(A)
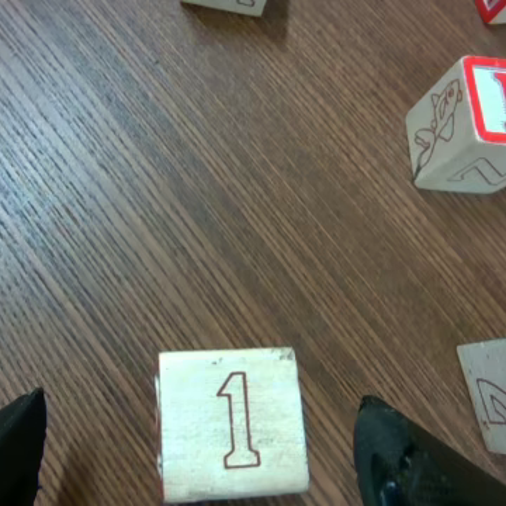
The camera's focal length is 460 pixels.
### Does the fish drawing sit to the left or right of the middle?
Right

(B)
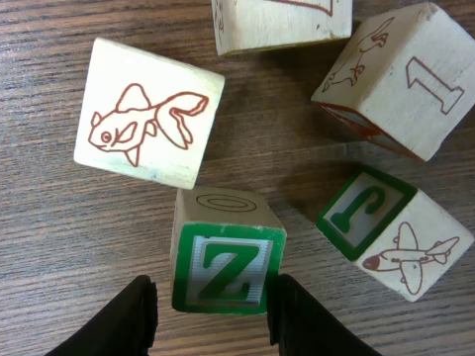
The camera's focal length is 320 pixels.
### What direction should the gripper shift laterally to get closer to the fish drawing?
Left

